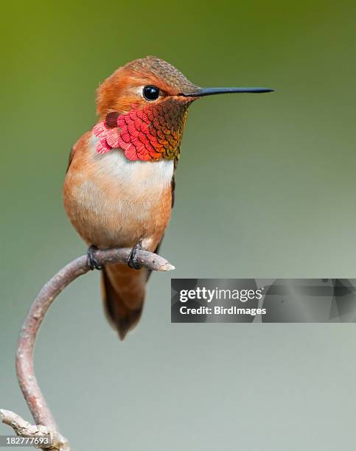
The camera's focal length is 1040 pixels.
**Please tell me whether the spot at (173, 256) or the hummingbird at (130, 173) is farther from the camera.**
The spot at (173, 256).

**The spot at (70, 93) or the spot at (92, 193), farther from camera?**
The spot at (70, 93).

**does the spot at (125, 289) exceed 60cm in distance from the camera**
No.

